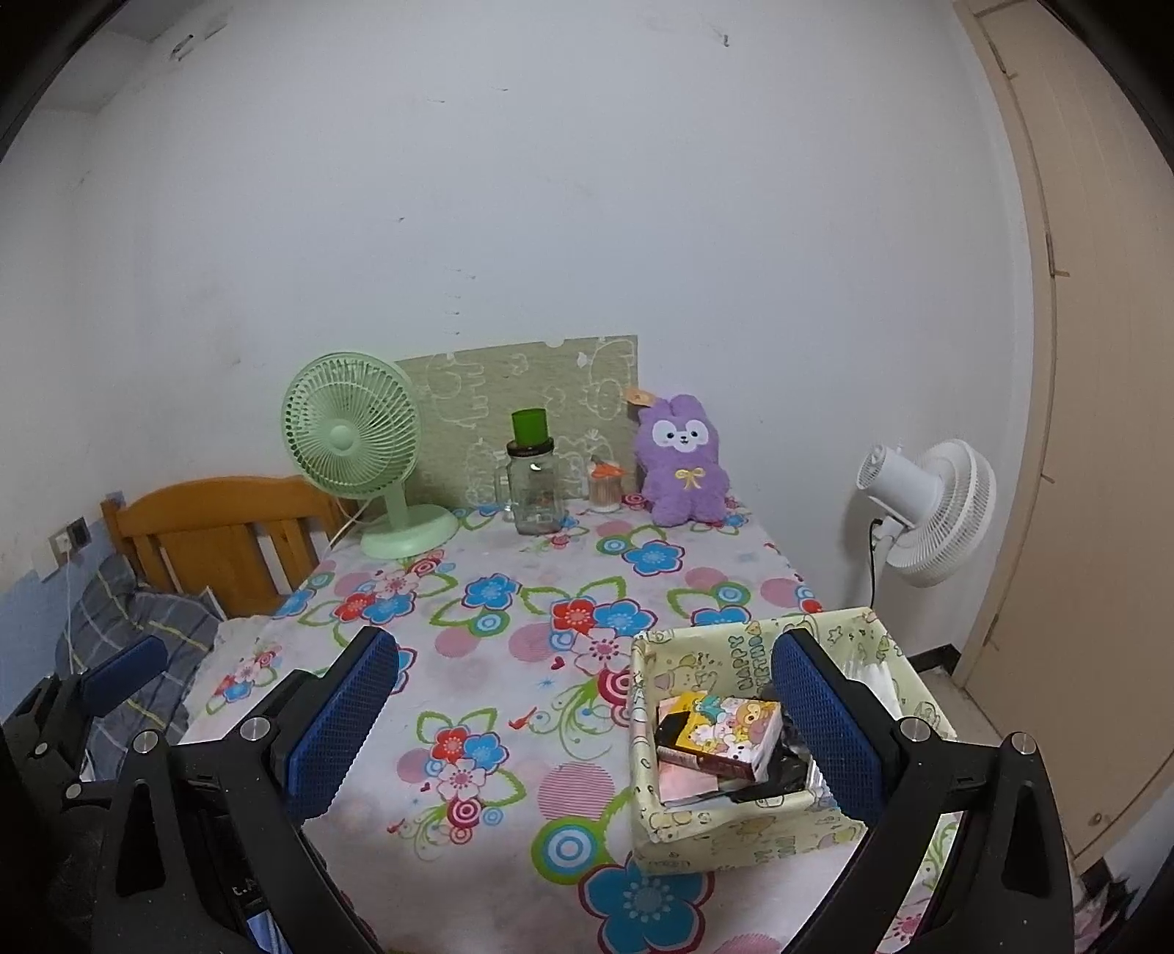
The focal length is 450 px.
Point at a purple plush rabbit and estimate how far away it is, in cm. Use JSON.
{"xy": [687, 485], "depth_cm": 66.6}
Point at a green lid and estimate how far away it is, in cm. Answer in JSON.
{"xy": [532, 432], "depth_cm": 64.9}
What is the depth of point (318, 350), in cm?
70.1
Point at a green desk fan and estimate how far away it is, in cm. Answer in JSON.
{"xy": [348, 409], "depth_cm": 52.7}
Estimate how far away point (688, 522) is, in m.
0.69
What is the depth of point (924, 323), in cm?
69.4
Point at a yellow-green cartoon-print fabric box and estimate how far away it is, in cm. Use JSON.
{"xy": [727, 660], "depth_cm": 31.4}
